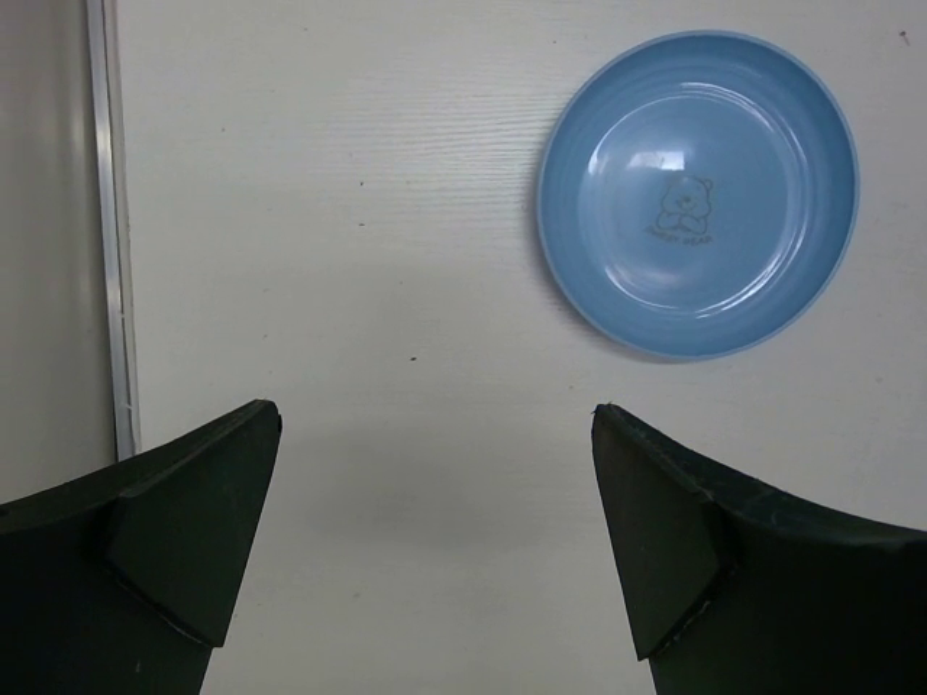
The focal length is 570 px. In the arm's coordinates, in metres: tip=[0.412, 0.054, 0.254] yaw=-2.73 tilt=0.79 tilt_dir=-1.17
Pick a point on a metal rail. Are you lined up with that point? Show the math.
Metal rail: at (109, 217)
Where the gripper would land if it went straight down: (443, 342)
Gap right in the picture ≈ -0.229 m
Gap up in the picture ≈ 0.086 m
Picture right, in the arm's axes = (cos(yaw), sin(yaw)) = (cos(-2.73), sin(-2.73)) = (-0.916, -0.400)
Picture up, in the arm's axes = (-sin(yaw), cos(yaw)) = (0.400, -0.916)
Move = gap right * picture right + gap up * picture up = -0.229 * (-0.916, -0.400) + 0.086 * (0.400, -0.916) = (0.244, 0.013) m
Goal = tip + move = (0.412, 0.054) + (0.244, 0.013) = (0.656, 0.067) m
Distance to move = sqrt(0.244^2 + 0.013^2) = 0.244 m
Lined up (within 0.02 m)? 0.244 >= 0.02, so no
